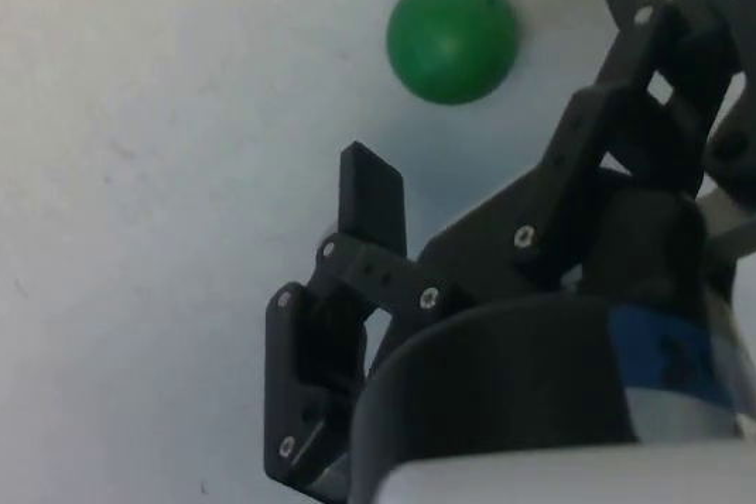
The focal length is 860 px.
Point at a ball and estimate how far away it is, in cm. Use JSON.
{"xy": [452, 36], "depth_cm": 26.6}
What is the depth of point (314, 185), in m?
0.355
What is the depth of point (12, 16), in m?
0.308
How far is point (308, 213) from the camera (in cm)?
36.5
